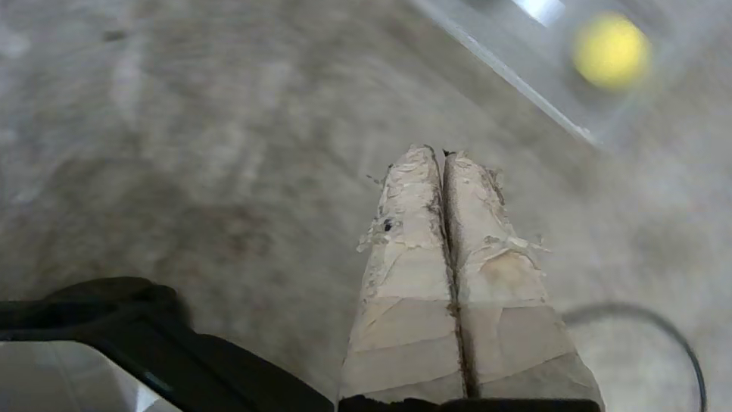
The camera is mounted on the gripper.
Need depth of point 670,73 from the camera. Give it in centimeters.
~49.0 cm

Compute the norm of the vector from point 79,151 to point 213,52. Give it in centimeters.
~19.0 cm

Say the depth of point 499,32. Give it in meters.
~0.508 m

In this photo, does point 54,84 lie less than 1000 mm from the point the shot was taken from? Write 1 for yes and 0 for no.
1

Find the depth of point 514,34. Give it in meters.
~0.506 m

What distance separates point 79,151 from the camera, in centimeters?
~56.7 cm

